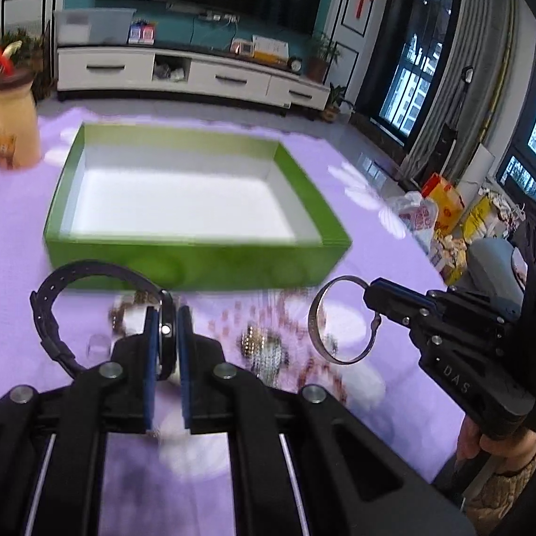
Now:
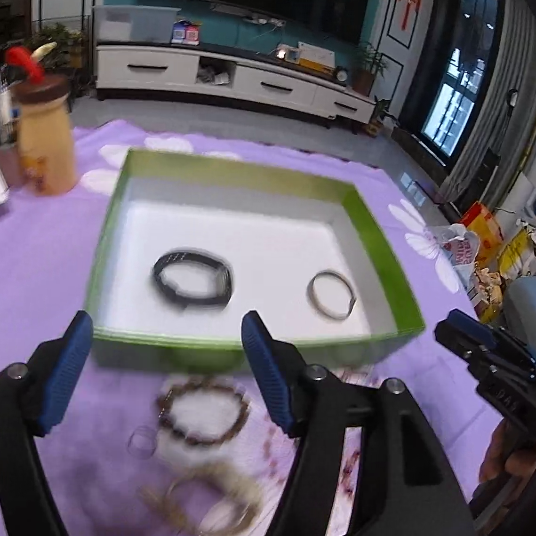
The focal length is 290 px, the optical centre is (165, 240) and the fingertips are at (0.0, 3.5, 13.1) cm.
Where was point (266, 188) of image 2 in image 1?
[204, 150]
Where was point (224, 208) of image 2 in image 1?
[168, 170]
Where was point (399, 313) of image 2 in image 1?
[322, 227]
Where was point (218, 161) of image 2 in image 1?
[159, 129]
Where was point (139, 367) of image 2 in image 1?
[94, 287]
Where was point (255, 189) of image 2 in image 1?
[192, 151]
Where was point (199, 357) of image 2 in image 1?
[144, 267]
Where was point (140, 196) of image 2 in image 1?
[94, 164]
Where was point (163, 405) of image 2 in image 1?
[115, 316]
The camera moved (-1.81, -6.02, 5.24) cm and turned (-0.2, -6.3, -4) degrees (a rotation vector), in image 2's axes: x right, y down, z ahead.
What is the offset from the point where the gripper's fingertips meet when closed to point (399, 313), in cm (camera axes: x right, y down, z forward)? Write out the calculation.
Same point in image 1: (322, 227)
Lens distortion: too large to triangulate
Depth: about 20.1 cm
Right of the camera: about 22.1 cm
Down from the camera: about 6.9 cm
Offset = (right, down, depth) - fingertips = (22.1, 6.9, 20.1) - (0.0, 3.5, 13.1) = (22.1, 3.4, 7.0) cm
Is that point where the fingertips would close? no
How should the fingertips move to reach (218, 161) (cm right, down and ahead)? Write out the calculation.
Same point in image 1: (159, 129)
Lens distortion: too large to triangulate
Depth: about 29.6 cm
Right of the camera: about 5.6 cm
Down from the camera: about -8.4 cm
Offset = (right, down, depth) - fingertips = (5.6, -8.4, 29.6) - (0.0, 3.5, 13.1) = (5.6, -11.9, 16.5) cm
Is that point where the fingertips would close? no
